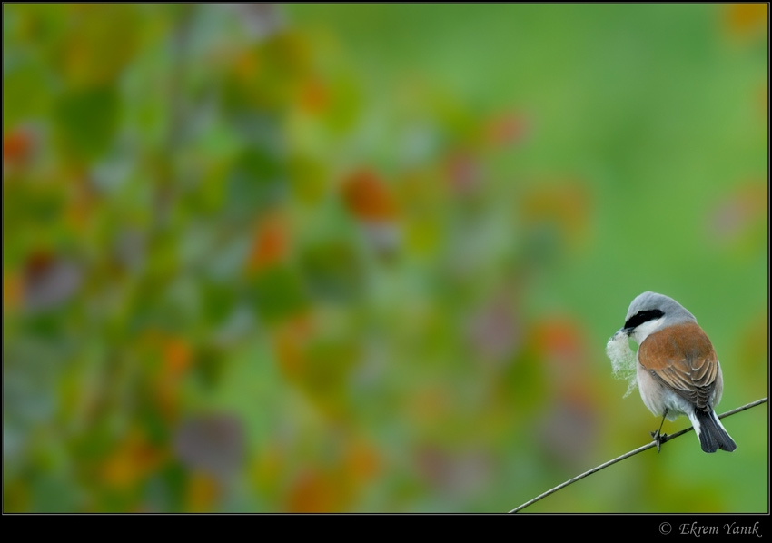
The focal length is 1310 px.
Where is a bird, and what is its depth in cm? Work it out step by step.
Location: (677, 368)
Opposite edges: (642, 293), (715, 451)
Size in pixels = sqrt((715 - 642)**2 + (451 - 293)**2) = 174 px
Actual size ~ 15.5 cm
Distance from the camera = focal length * actual size / size in pixels = 1310 * 15.5 / 174 = 116.7 cm
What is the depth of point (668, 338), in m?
1.172
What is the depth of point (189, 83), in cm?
125.9
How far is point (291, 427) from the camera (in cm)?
137.3
